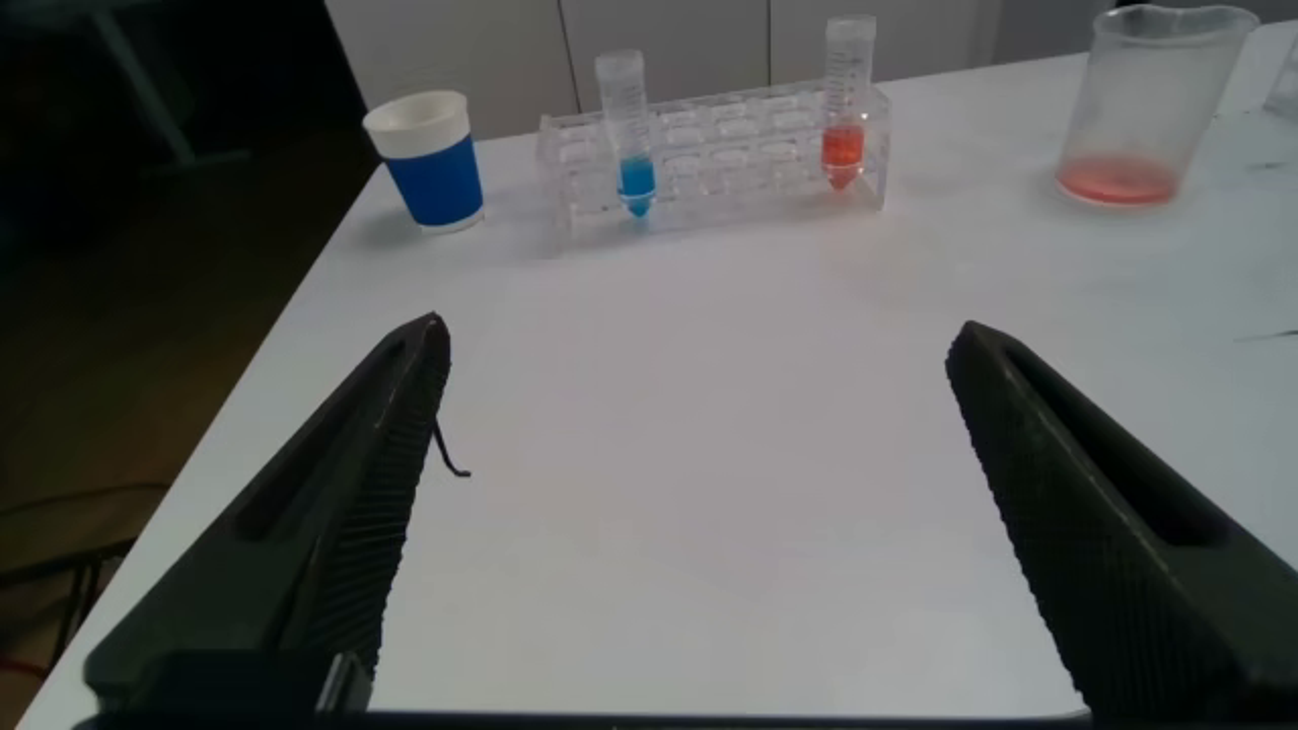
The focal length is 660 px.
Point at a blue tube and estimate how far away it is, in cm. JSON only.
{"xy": [633, 151], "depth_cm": 45.0}
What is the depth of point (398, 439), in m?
0.092
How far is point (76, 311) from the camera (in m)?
2.147
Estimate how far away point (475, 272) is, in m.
0.474
